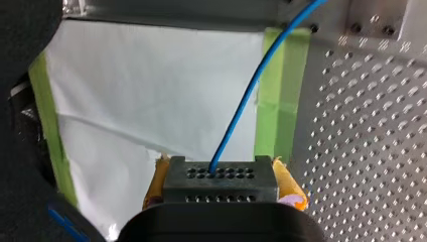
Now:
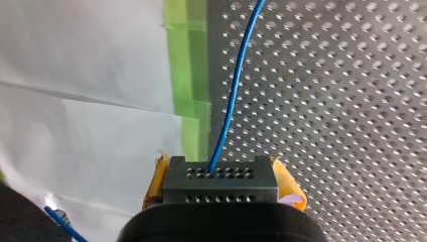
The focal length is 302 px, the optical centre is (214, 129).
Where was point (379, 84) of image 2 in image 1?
out of view
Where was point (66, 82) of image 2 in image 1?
[154, 134]
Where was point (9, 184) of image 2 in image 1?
[80, 209]
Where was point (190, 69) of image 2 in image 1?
[274, 142]
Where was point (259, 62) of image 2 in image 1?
[345, 147]
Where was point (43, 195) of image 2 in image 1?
[108, 225]
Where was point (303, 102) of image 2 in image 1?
[385, 191]
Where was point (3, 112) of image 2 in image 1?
[91, 149]
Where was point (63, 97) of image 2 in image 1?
[149, 146]
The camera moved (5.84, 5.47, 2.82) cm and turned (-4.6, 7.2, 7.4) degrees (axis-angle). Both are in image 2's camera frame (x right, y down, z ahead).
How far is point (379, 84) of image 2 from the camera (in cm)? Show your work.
Match in image 1: out of view, so can't triangulate
Depth ≈ 34.5 cm
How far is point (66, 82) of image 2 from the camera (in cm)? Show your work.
Match in image 1: (154, 134)
Lens distortion: small
Corrected for the turn = (154, 134) rotated by (4.6, -7.2, -7.4) degrees = (113, 120)
Shift in x = 113 − 66 = 47 px
Pixels from centre = 113 − 214 = -101 px
Depth = (focal length × move right − pixels from centre × move ahead) ÷ shift = (302 × 5.84 − (-101) × 2.82) ÷ 47 = (1763.68 − (-284.82)) ÷ 47 = 2048.5 ÷ 47 = 43.6 cm
